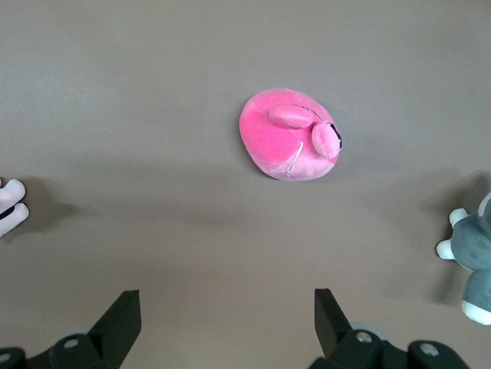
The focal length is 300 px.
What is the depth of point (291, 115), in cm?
41.8
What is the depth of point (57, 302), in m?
0.672
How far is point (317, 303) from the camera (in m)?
0.142
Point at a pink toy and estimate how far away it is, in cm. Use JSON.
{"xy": [290, 136], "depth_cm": 45.6}
